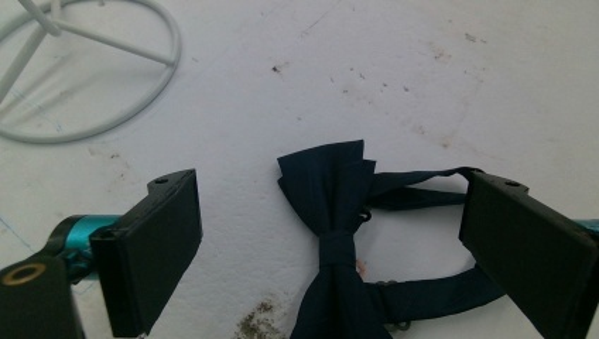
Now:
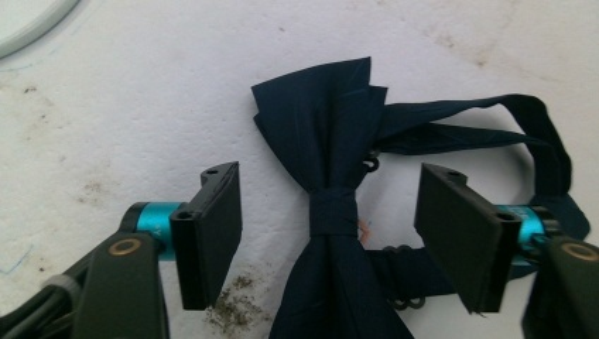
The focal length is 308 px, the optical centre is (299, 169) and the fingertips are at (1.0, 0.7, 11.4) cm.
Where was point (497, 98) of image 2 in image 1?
[456, 170]
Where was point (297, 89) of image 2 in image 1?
[310, 160]
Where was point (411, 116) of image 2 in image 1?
[393, 181]
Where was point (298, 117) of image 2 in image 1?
[311, 180]
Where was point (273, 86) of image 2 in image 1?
[293, 158]
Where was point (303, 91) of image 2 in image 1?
[314, 162]
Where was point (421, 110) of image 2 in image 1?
[400, 177]
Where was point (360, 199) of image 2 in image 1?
[358, 244]
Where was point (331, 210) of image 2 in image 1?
[335, 246]
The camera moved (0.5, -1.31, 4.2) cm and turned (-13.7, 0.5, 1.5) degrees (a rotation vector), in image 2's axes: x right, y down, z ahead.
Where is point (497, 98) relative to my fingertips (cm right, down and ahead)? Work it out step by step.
Match in image 1: (456, 170)
Lens distortion: small
Without the rotation = (456, 170) rotated by (13.7, -0.5, -1.5) degrees = (456, 91)
Parallax in x = 456 − 497 = -41 px
Pixels from centre = 456 − 299 = 157 px
Depth = (focal length × move right − pixels from centre × move ahead) / parallax = (308 × 0.5 − 157 × 4.2) / (-41) = (154 − 659.4) / (-41) = -505.4 / (-41) = 12.3 cm
Right of the camera = (x − centre x) × depth / focal length = (497 − 299) × 12.3 / 308 = 7.9 cm
Down from the camera = (y − centre y) × depth / focal length = (98 − 169) × 12.3 / 308 = -2.8 cm
Offset = (right, down, depth) − fingertips = (7.9, -2.8, 12.3) − (1.0, 0.7, 11.4) = (6.9, -3.5, 0.9) cm
Would the fingertips close on that exact spot? no
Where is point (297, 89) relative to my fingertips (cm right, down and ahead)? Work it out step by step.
Match in image 1: (310, 160)
Lens distortion: small
Without the rotation = (310, 160) rotated by (13.7, -0.5, -1.5) degrees = (306, 84)
Parallax in x = 306 − 297 = 9 px, too small to triangulate
Estimated depth ≈ 12.1 cm
Right of the camera = (x − centre x) × depth / focal length = (297 − 299) × 12.1 / 308 = -0.1 cm
Down from the camera = (y − centre y) × depth / focal length = (89 − 169) × 12.1 / 308 = -3.1 cm
Offset = (right, down, depth) − fingertips = (-0.1, -3.1, 12.1) − (1.0, 0.7, 11.4) = (-1.1, -3.8, 0.7) cm
Would the fingertips close on that exact spot? no
